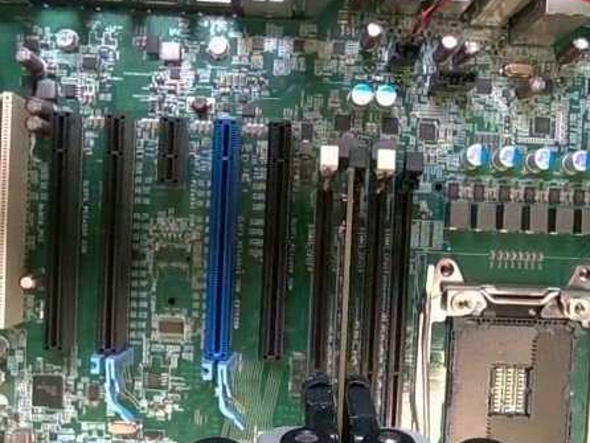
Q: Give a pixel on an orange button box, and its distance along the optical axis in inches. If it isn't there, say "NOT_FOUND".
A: NOT_FOUND
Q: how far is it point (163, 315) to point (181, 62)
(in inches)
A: The distance is about 3.9 in.
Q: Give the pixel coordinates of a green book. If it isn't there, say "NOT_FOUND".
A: NOT_FOUND
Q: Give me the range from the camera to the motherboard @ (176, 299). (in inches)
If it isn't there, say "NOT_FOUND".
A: The depth is 8.0 in.
